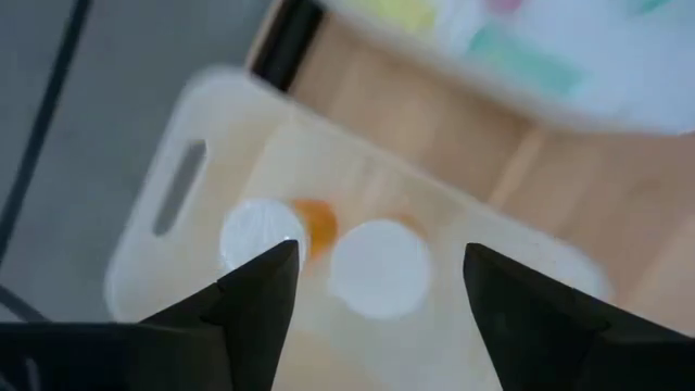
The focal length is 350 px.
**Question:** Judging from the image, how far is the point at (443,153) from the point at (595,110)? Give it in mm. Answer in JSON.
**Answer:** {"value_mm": 81}

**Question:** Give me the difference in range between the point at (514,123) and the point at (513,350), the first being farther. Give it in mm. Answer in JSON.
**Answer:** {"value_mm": 118}

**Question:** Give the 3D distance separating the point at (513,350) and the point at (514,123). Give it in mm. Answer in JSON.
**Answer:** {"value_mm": 151}

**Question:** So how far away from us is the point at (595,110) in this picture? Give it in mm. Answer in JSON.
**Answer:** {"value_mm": 185}

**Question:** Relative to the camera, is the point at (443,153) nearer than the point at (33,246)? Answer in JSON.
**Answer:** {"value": true}

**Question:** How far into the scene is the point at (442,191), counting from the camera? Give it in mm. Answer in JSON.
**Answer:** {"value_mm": 207}

